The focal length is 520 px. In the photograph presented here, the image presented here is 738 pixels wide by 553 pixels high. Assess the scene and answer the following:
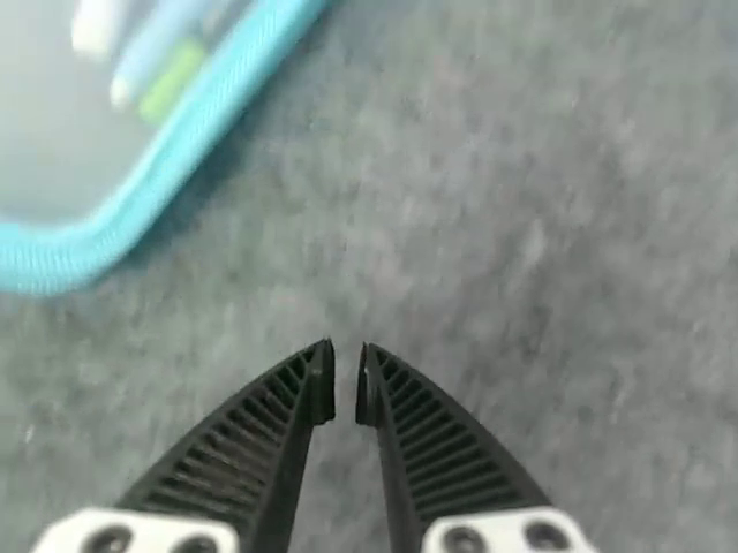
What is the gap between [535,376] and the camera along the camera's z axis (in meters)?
0.156

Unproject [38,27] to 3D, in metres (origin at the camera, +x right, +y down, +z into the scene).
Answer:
(-0.100, -0.073, 0.151)

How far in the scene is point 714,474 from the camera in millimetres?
161

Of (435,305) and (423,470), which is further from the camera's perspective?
(435,305)

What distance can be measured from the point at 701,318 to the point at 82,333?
186 mm

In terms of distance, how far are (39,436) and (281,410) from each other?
0.229 feet

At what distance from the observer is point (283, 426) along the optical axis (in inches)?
4.02

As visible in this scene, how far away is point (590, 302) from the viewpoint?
16.5 centimetres

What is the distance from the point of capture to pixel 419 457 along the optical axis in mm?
91

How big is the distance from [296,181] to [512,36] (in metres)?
0.094

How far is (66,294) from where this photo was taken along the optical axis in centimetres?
13.8

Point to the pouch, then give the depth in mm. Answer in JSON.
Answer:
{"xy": [117, 128], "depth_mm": 149}

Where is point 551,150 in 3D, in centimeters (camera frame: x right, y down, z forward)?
(5.7, -4.3, 17.5)

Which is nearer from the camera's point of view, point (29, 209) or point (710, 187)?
point (29, 209)

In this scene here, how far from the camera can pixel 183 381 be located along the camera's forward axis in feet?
0.455

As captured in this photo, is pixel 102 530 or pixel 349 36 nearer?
pixel 102 530

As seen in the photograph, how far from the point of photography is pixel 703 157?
18.5cm

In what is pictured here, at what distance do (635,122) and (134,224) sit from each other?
16.6cm
